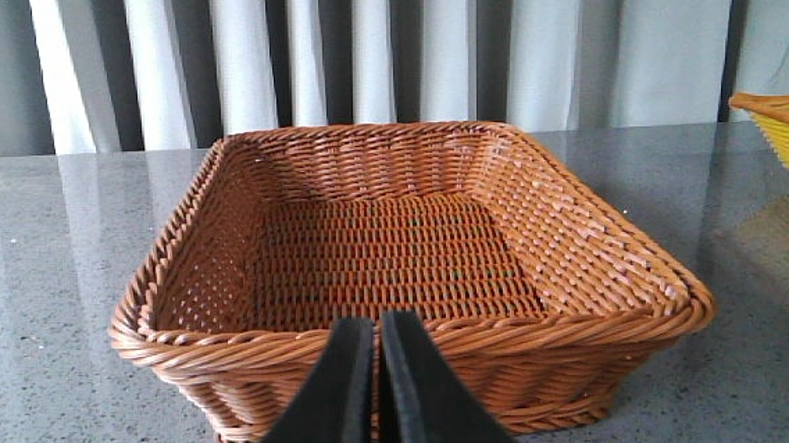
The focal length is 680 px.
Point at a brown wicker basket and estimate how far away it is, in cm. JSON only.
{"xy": [302, 228], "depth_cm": 50.2}
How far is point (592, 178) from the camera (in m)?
0.627
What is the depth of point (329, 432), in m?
0.076
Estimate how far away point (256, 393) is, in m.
0.257
